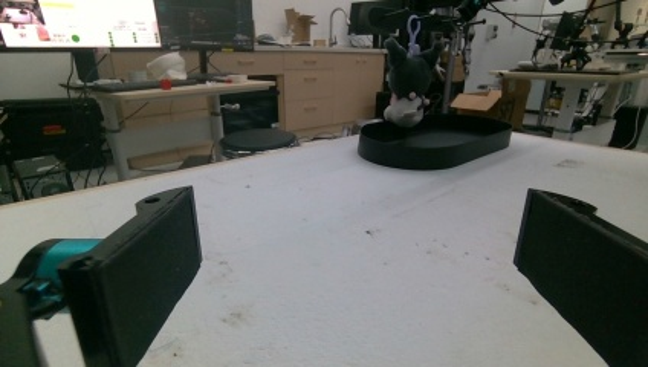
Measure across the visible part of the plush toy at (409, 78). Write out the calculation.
Physical size ~ 11.8 cm
Opposite edges: (405, 126), (412, 52)
Size in pixels = sqrt((412 - 405)**2 + (126 - 52)**2) = 74 px
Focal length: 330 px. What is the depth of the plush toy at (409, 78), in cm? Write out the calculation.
Distance = focal length * physical size / size in pixels = 330 * 11.8 / 74 = 52.6 cm
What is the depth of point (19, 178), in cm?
128.0
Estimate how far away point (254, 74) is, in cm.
261.3
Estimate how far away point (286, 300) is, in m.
0.197
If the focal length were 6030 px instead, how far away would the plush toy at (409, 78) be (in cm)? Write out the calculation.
Distance = focal length * physical size / size in pixels = 6030 * 11.8 / 74 = 961.5 cm
